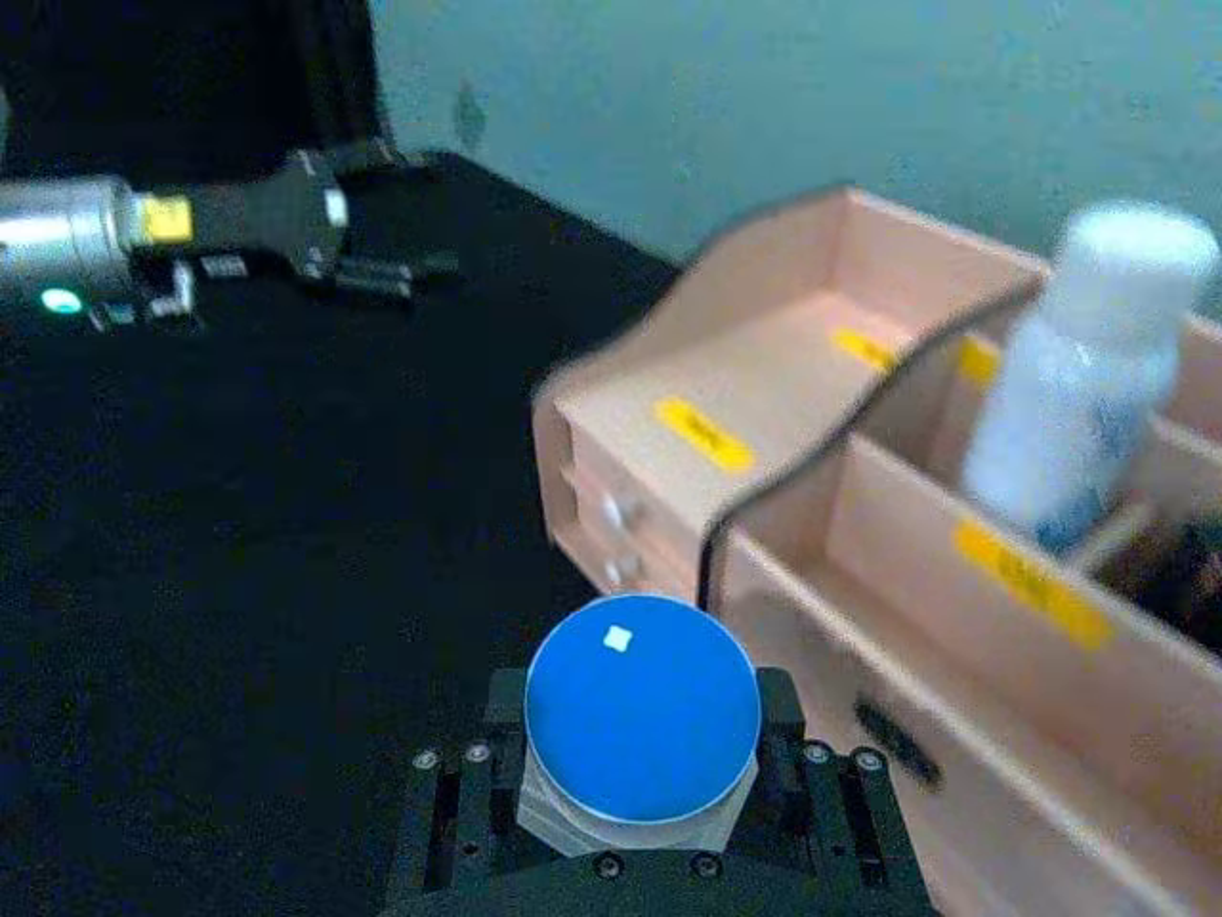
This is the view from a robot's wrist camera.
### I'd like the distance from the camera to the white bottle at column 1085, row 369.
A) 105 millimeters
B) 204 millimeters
B

